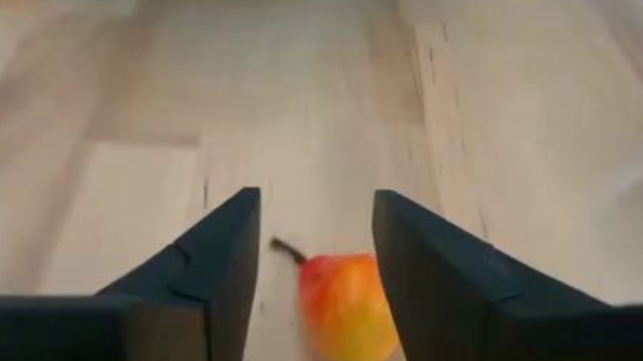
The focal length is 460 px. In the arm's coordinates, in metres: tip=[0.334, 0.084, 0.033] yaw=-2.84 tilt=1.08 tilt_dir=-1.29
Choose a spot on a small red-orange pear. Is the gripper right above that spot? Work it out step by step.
Small red-orange pear: pixel (350, 330)
Where the gripper would land: (313, 265)
Gap right in the picture ~ 0.008 m
Gap up in the picture ~ -0.019 m
Picture right, in the arm's axes = (cos(yaw), sin(yaw)) = (cos(-2.84), sin(-2.84)) = (-0.955, -0.297)
Picture up, in the arm's axes = (-sin(yaw), cos(yaw)) = (0.297, -0.955)
Move = gap right * picture right + gap up * picture up = 0.008 * (-0.955, -0.297) + (-0.019) * (0.297, -0.955) = (-0.013, 0.016) m
Target = tip + move = (0.334, 0.084) + (-0.013, 0.016) = (0.321, 0.100) m
Length of the move = sqrt((-0.013)**2 + 0.016**2) = 0.021 m
Lined up (within 0.02 m)? 0.021 >= 0.02, so no
